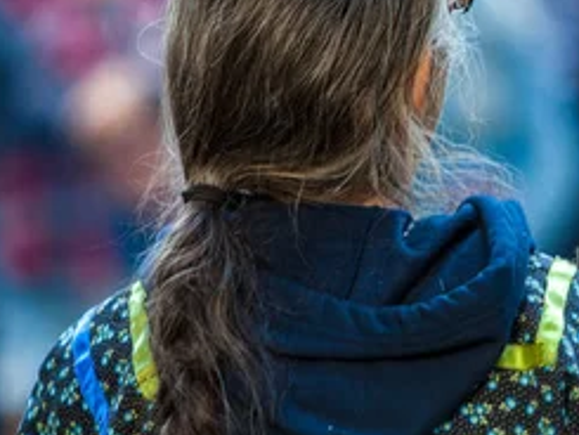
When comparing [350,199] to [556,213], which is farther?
[556,213]

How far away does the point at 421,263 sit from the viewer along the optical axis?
3507 millimetres

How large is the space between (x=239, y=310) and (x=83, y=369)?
16 centimetres

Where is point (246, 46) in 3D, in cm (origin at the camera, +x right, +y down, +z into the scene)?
(-3, -13, 350)

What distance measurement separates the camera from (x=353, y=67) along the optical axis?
3.50 metres

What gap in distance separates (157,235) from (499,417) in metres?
0.45

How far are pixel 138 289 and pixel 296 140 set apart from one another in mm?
227

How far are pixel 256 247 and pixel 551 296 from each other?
0.78 feet

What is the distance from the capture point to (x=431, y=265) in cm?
352

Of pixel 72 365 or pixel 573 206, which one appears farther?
pixel 573 206

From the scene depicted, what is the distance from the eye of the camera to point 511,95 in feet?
30.7

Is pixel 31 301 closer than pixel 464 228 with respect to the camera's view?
No

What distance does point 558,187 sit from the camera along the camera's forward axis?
31.3ft

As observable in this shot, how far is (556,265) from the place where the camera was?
141 inches

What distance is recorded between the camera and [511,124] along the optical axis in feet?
30.7

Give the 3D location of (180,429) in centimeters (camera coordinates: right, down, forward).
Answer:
(-8, 16, 351)

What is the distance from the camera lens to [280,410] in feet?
11.4

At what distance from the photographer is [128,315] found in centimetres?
366

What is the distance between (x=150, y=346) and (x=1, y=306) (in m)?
6.05

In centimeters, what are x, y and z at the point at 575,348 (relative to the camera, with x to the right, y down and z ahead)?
(22, 10, 349)

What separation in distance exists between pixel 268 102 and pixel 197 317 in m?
0.18
